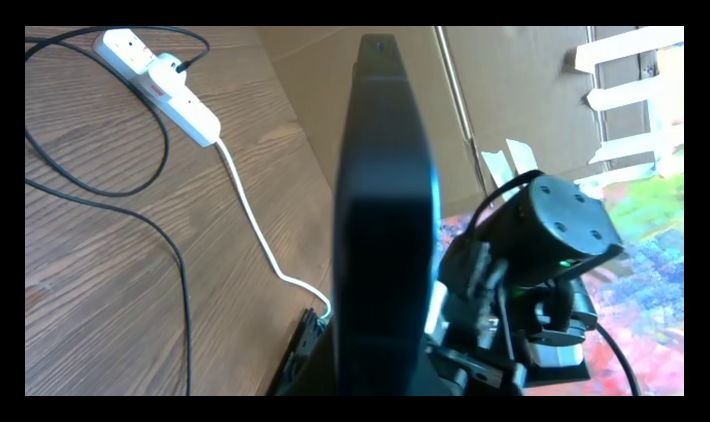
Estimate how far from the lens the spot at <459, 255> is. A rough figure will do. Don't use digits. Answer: twenty-five centimetres
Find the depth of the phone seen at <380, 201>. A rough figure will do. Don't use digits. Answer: four centimetres
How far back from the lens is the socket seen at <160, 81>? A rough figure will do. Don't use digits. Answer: forty-seven centimetres
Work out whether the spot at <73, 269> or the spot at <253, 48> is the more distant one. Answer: the spot at <253, 48>
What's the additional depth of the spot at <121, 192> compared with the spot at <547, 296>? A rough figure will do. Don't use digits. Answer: eighteen centimetres
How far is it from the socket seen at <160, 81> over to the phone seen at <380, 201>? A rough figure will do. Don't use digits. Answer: fifty-four centimetres
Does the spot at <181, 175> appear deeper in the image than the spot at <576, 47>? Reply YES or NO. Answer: NO
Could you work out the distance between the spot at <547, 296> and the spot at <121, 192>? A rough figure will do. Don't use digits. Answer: forty-nine centimetres
